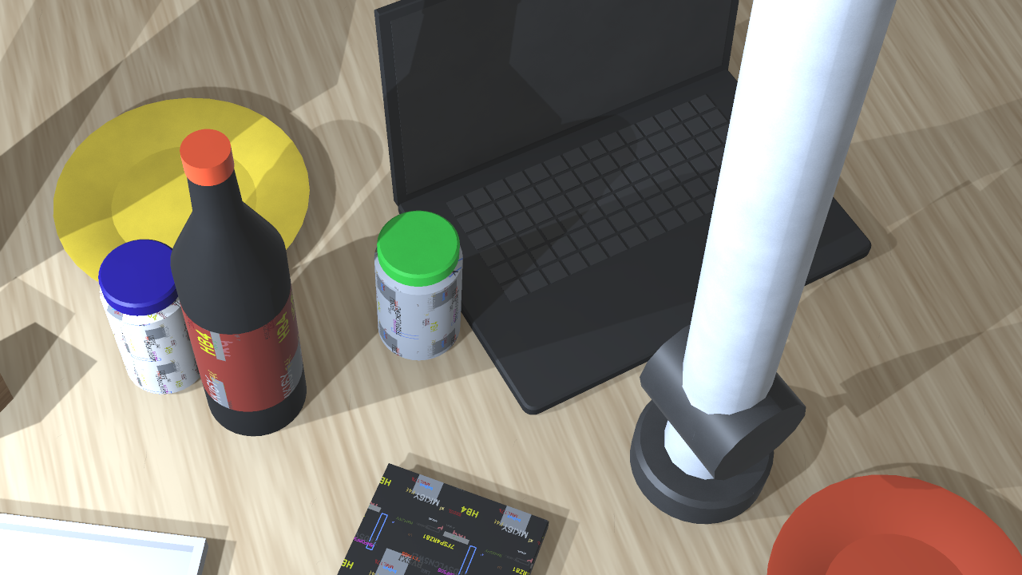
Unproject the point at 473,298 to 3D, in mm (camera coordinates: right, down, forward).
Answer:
(-30, 9, 1124)

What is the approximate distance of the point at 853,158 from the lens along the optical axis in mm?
1238

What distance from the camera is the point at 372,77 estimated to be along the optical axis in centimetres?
126.1

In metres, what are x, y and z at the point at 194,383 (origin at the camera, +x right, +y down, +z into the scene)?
(-0.245, 0.075, 1.083)

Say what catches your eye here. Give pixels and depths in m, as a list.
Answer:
- laptop [569, 171]: 1.198 m

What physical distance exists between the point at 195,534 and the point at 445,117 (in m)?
0.38

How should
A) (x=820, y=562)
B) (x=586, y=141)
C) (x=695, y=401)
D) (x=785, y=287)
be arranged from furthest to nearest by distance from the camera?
(x=586, y=141)
(x=820, y=562)
(x=695, y=401)
(x=785, y=287)

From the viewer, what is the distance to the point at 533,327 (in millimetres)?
1112

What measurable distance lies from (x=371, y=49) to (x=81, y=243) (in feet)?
1.05

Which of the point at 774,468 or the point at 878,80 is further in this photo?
the point at 878,80

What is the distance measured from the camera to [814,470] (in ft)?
3.51

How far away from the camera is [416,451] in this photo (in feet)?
3.48

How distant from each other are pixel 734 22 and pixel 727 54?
0.120ft

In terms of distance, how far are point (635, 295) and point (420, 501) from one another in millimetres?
251

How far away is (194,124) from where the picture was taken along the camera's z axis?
47.57 inches

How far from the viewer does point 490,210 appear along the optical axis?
3.842ft

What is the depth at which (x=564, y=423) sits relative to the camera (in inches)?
42.51

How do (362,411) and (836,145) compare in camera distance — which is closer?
(836,145)
